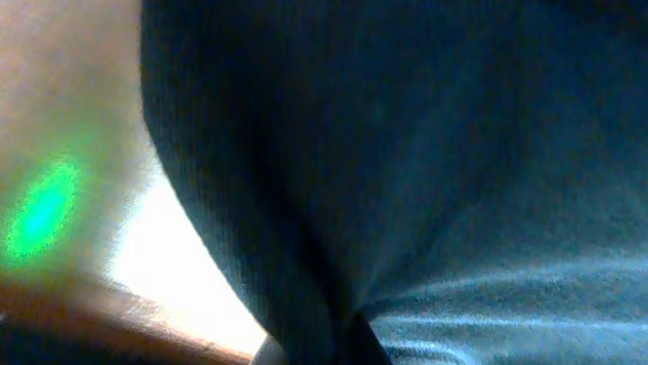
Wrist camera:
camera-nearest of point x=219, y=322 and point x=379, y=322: Point x=379, y=322.
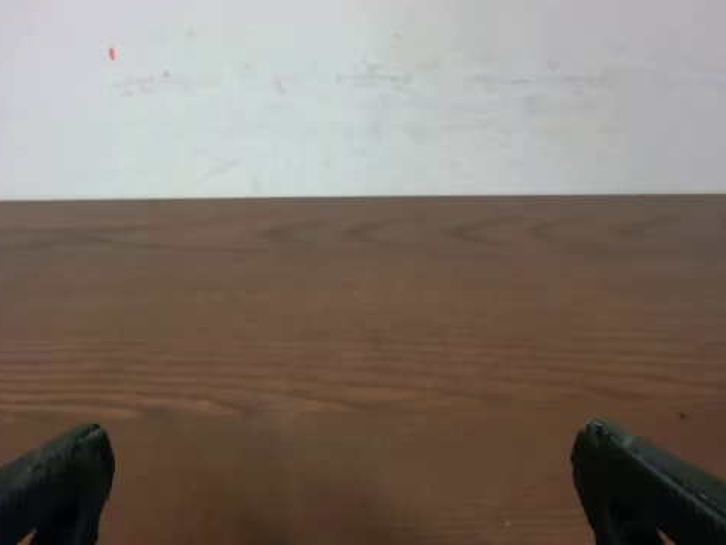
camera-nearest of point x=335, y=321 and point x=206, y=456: Point x=206, y=456.
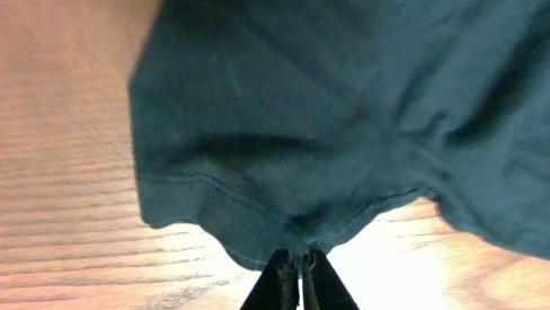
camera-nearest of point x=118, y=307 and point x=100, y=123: Point x=100, y=123.
